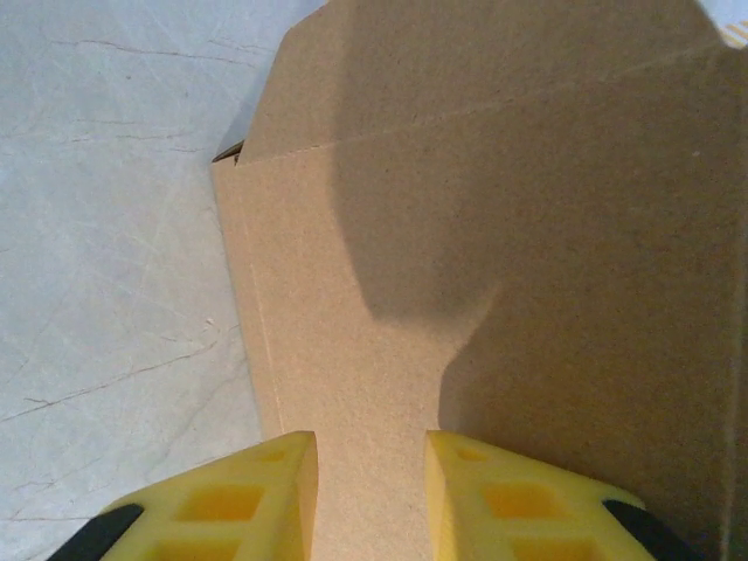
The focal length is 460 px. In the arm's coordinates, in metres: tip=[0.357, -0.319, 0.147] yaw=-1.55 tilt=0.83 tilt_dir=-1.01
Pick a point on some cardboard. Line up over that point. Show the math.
Cardboard: pixel (482, 198)
Going straight down, the gripper lands at: (159, 356)
Gap right in the picture: about 0.008 m
Gap up in the picture: about 0.051 m
Picture right, in the arm's axes = (cos(yaw), sin(yaw)) = (cos(-1.55), sin(-1.55)) = (0.021, -1.000)
Picture up, in the arm's axes = (-sin(yaw), cos(yaw)) = (1.000, 0.021)
Move = gap right * picture right + gap up * picture up = 0.008 * (0.021, -1.000) + 0.051 * (1.000, 0.021) = (0.051, -0.007) m
Goal = tip + move = (0.357, -0.319) + (0.051, -0.007) = (0.408, -0.326) m
Length of the move = sqrt(0.051^2 + (-0.007)^2) = 0.051 m
Lined up to begin with (within 0.02 m)? 0.051 >= 0.02, so no
